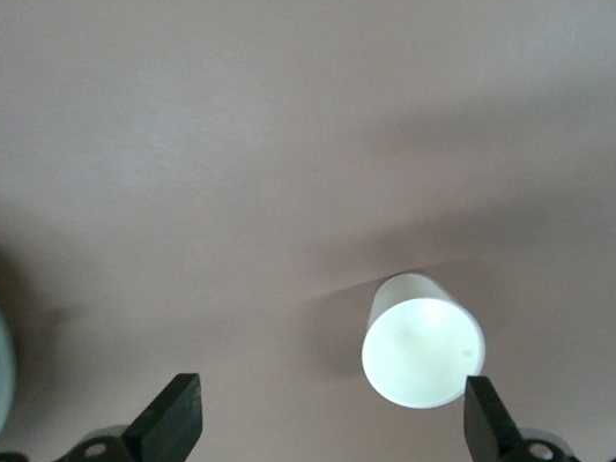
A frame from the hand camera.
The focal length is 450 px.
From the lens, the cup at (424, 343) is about 0.286 metres away.
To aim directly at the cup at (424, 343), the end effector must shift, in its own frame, down.
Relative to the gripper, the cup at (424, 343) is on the right.
